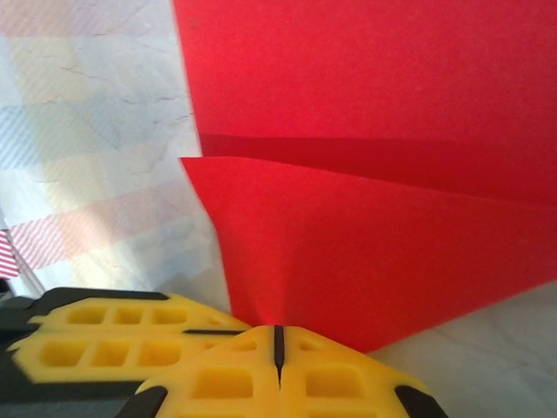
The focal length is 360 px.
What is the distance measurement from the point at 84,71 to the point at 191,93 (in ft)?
0.25

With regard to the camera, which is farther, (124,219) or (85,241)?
(85,241)

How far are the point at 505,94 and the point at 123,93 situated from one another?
4.73 inches

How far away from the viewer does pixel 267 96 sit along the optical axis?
0.08m

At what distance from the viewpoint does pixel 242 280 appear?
0.344 feet

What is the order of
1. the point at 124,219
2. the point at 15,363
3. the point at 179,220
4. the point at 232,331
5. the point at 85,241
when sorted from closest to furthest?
1. the point at 15,363
2. the point at 232,331
3. the point at 179,220
4. the point at 124,219
5. the point at 85,241

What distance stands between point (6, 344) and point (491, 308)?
112 millimetres

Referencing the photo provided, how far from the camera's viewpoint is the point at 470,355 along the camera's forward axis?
0.07 meters

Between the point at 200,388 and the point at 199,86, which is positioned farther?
the point at 199,86

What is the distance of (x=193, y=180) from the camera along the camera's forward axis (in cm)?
10.1

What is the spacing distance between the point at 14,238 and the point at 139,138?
18.80 inches

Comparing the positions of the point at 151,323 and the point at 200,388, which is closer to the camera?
the point at 200,388

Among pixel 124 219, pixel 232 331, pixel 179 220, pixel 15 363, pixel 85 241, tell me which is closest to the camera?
pixel 15 363

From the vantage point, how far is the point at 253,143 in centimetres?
8.9

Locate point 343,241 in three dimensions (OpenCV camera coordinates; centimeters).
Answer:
(1.3, 0.6, 7.1)

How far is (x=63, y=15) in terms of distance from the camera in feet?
0.47

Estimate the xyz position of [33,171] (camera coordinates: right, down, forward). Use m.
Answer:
(-0.187, -0.028, 0.272)

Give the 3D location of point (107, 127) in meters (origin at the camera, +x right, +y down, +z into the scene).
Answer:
(-0.071, -0.034, 0.148)

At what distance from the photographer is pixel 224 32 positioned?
0.08 meters

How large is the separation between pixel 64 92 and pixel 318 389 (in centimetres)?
17.5

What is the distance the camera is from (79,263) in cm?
26.0

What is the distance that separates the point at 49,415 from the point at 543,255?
0.10 meters

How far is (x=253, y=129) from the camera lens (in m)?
0.09
